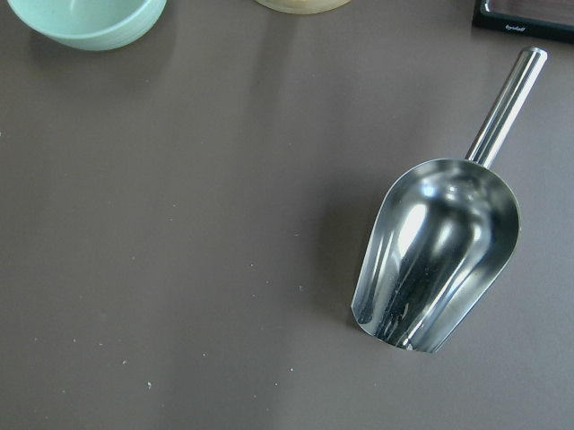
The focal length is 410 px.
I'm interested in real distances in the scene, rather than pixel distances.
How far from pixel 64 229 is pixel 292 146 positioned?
0.674ft

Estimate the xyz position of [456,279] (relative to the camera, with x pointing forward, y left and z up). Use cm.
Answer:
(30.6, -12.5, -4.9)

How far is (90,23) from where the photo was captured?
0.369 m

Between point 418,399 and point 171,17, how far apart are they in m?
0.385

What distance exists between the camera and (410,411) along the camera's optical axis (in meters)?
0.316

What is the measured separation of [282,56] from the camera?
36.4 centimetres

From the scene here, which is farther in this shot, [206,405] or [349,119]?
[349,119]

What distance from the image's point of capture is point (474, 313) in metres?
0.324

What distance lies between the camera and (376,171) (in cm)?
34.5

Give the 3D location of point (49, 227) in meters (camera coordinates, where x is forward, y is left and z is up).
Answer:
(0.351, 0.202, -0.011)

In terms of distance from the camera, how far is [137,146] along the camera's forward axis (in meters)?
0.358

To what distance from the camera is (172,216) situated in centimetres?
34.7

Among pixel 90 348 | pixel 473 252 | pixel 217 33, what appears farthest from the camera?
pixel 217 33

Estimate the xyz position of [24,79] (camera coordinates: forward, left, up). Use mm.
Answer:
(373, 238, 122)

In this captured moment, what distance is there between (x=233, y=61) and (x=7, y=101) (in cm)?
20.6

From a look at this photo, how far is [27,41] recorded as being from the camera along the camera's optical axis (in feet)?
1.241

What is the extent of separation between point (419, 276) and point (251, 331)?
137mm

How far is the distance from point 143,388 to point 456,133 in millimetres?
328

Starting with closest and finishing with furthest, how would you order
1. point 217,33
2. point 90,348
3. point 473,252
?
point 473,252 < point 90,348 < point 217,33

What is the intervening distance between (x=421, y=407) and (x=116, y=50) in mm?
394

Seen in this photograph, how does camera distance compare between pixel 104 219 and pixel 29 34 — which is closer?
pixel 104 219

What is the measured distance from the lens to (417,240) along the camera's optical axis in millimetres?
315

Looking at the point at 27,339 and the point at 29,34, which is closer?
the point at 27,339
